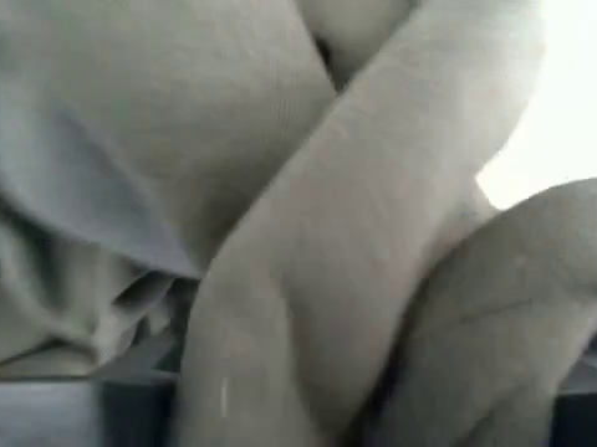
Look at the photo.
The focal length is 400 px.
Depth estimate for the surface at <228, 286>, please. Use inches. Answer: Around 2.5 inches
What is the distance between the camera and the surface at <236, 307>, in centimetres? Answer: Around 6.2 centimetres
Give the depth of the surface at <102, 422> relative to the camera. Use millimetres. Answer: Around 36 millimetres
